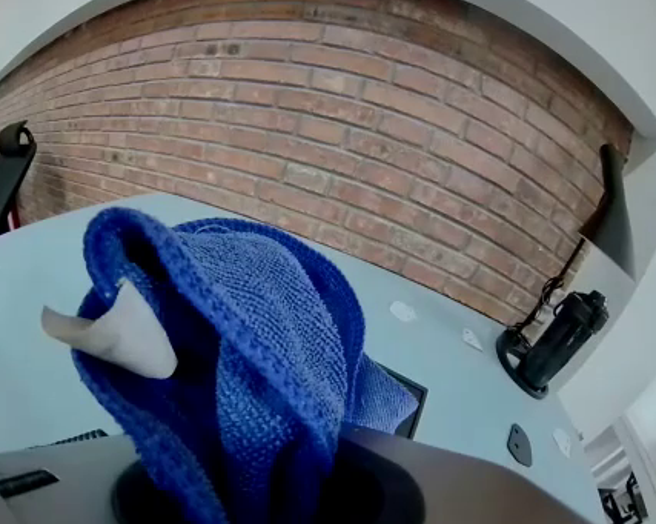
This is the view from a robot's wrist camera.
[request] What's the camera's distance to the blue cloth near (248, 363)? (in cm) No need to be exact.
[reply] About 6 centimeters
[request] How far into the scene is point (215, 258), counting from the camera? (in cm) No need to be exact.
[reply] About 7 centimeters
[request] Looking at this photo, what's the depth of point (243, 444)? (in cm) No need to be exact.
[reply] About 5 centimeters
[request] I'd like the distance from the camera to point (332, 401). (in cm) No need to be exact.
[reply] About 7 centimeters
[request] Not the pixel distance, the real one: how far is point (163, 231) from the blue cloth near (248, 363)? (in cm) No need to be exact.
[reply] About 5 centimeters
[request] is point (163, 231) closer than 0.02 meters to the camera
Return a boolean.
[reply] False
